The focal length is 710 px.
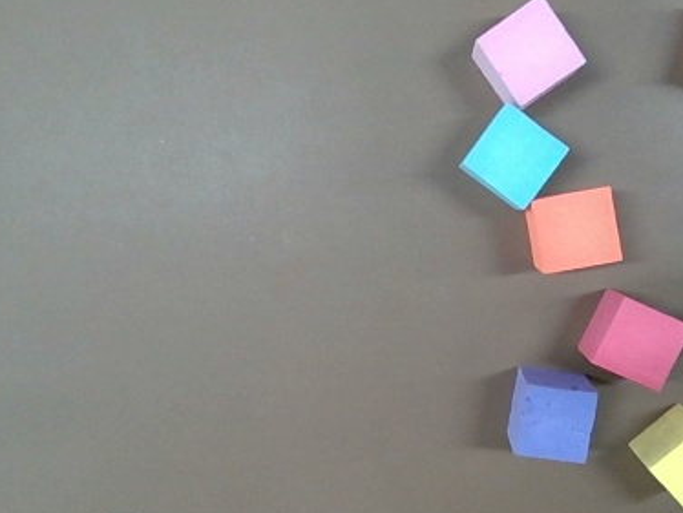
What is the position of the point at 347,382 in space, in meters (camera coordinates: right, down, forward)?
(0.006, 0.114, 0.636)

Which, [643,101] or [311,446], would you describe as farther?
[311,446]

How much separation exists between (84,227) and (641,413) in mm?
525

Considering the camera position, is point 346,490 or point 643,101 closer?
point 643,101

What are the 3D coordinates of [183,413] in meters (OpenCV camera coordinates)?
(-0.144, 0.145, 0.658)

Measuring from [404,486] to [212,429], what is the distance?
0.604 ft

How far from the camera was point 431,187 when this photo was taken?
61.2 cm

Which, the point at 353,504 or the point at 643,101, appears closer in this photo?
the point at 643,101

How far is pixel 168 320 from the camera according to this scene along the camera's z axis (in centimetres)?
65.2

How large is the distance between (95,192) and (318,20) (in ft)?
0.810

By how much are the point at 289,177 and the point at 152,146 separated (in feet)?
0.405

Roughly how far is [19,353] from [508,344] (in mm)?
448

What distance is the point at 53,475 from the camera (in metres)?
0.679

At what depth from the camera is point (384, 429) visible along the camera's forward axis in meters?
0.636

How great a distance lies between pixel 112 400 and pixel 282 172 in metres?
0.264

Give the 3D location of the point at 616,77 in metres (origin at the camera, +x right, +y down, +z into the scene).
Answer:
(0.231, -0.150, 0.585)

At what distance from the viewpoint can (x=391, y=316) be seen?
0.626 metres

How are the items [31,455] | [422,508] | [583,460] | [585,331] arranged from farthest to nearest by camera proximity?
[31,455] → [422,508] → [585,331] → [583,460]

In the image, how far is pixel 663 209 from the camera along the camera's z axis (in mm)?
589

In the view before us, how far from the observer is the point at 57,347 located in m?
0.667

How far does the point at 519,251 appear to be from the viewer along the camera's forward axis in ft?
1.992

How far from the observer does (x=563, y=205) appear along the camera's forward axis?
1.780 feet

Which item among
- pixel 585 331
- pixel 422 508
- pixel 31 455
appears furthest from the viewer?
pixel 31 455
